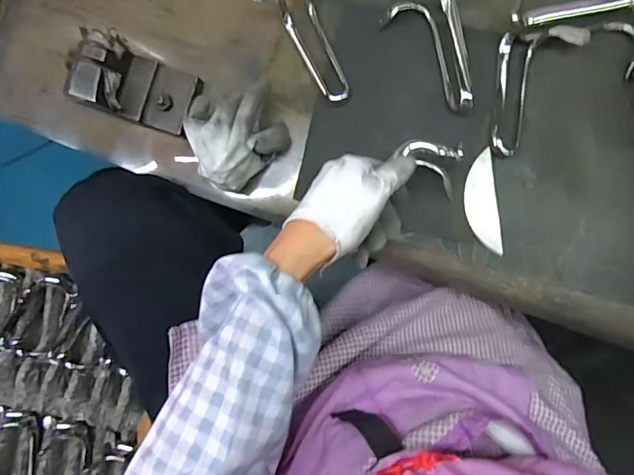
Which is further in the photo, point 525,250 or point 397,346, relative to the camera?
point 397,346

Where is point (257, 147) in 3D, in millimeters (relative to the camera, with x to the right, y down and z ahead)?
(-55, -84, 449)

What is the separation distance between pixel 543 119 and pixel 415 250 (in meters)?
0.177

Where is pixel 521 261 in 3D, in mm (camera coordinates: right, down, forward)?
(199, 23, 469)

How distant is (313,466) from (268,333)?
0.164 metres

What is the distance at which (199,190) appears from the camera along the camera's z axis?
502 mm

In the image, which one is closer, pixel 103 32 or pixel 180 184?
pixel 103 32

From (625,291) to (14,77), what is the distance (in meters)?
0.657

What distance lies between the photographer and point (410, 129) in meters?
0.462

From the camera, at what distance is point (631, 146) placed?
0.456m

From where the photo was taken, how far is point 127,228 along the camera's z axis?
0.435 meters

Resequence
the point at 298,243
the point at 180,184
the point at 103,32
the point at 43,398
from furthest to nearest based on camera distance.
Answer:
1. the point at 43,398
2. the point at 180,184
3. the point at 103,32
4. the point at 298,243

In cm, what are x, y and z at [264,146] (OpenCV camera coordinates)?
(-4.9, -8.5, 44.8)

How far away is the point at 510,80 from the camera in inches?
18.38

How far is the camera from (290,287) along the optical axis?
1.095 ft

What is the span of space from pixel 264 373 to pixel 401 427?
5.81 inches

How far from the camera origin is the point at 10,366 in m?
0.631

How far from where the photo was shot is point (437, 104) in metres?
0.461

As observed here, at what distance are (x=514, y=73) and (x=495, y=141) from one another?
0.071 m

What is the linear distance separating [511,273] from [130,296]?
0.361 metres

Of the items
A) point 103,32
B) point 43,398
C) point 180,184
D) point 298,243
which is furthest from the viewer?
point 43,398

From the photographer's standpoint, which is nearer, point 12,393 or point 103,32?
point 103,32

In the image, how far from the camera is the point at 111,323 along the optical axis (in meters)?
0.445
